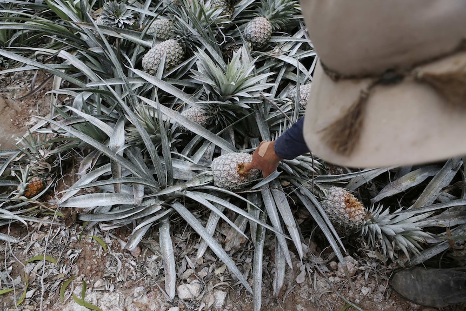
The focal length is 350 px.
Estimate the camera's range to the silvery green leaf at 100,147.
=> 842 millimeters.
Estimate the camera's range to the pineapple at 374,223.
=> 854 millimeters.
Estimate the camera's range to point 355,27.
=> 409 millimeters.
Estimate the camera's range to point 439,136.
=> 409 millimeters.
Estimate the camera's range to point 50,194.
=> 1012 millimeters.
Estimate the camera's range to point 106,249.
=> 914 millimeters.
